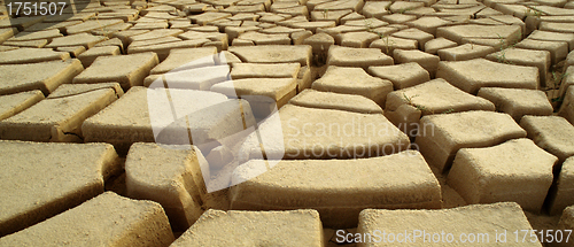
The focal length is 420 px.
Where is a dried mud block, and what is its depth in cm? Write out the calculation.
Position in the image: (342, 190)
Endpoints: (230, 192), (439, 185)
Apparent size = √((439 - 230)² + (192 - 185)²) = 209 px
True size ≈ 24.0 cm
Distance from the camera = focal length · true size / apparent size = 420 · 24.0 / 209 = 48.2 cm
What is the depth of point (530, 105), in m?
0.640
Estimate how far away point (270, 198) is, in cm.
47.9
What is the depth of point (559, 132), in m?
0.579
